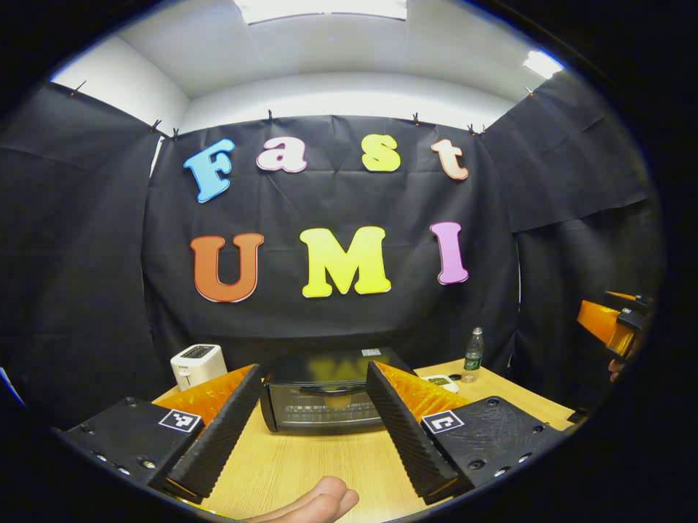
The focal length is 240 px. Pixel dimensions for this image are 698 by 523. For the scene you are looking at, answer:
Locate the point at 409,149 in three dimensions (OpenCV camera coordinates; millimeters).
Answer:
(325, -640, 1025)

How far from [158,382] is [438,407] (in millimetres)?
1069

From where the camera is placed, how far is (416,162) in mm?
1007

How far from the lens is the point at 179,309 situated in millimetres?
701

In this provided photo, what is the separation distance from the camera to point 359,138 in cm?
100.0

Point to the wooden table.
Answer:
[307, 468]

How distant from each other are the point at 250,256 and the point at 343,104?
117.2 centimetres

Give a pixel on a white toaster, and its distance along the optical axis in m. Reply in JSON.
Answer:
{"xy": [197, 365], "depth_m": 0.467}

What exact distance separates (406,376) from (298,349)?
735 mm

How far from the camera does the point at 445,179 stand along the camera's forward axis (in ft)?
3.204

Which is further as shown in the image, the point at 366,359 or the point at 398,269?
the point at 398,269

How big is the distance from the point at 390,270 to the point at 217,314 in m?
0.676

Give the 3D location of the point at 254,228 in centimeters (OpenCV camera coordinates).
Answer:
(-35.9, -14.7, 83.1)

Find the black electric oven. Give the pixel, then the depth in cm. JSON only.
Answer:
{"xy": [322, 396], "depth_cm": 36.1}

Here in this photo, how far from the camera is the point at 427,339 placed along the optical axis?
0.858 metres

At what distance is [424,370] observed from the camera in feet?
2.376

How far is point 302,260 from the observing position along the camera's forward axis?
82.8 centimetres

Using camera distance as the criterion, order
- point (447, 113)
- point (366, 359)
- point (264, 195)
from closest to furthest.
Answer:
point (366, 359)
point (264, 195)
point (447, 113)

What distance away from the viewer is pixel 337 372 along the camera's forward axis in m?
0.447

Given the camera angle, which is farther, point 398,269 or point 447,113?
point 447,113
